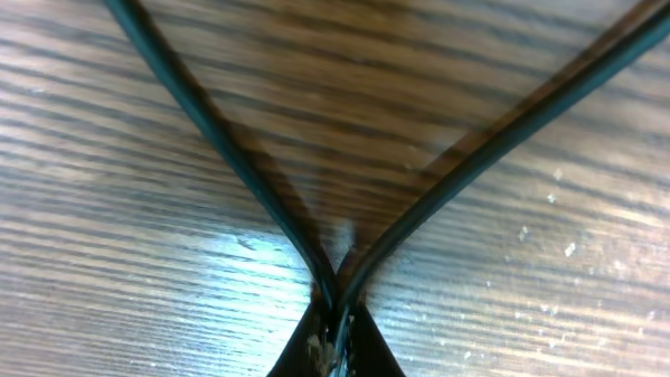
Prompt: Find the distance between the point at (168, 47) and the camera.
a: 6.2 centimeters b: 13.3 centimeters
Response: a

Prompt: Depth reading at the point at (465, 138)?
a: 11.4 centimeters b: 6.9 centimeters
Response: b

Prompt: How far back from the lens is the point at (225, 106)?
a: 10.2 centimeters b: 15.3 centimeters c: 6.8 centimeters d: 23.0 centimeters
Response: c

